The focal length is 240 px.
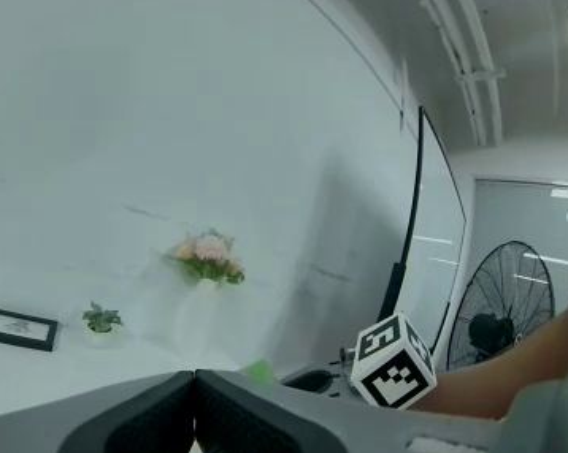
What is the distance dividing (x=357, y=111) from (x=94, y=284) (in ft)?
4.21

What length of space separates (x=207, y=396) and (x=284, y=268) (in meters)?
0.77

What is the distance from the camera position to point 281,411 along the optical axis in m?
0.07

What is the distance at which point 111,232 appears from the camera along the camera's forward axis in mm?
434

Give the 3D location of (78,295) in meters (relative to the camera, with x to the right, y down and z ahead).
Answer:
(-0.440, 0.153, 0.379)

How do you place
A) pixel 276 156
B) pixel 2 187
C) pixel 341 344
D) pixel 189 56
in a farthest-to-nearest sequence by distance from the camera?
pixel 341 344 > pixel 276 156 > pixel 189 56 > pixel 2 187

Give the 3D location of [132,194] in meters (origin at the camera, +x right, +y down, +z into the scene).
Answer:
(-0.335, -0.081, 0.465)

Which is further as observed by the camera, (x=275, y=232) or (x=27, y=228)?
(x=275, y=232)

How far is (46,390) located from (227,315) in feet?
1.73

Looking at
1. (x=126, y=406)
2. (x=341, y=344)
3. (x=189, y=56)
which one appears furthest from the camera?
(x=341, y=344)

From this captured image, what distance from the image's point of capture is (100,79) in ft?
1.28

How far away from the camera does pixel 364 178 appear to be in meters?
1.21

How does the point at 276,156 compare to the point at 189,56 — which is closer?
the point at 189,56

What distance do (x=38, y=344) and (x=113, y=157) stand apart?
0.42 m

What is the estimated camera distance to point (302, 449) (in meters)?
0.05

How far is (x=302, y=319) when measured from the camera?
0.95 m

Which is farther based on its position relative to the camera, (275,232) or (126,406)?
(275,232)

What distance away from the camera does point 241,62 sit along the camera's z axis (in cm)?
67.0

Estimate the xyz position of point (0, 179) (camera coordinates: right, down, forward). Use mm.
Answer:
(-537, -114, 253)

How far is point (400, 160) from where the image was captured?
61.75 inches

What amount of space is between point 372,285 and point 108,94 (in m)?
1.46

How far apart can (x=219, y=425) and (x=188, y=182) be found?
22.55 inches

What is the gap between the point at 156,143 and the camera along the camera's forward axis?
500mm
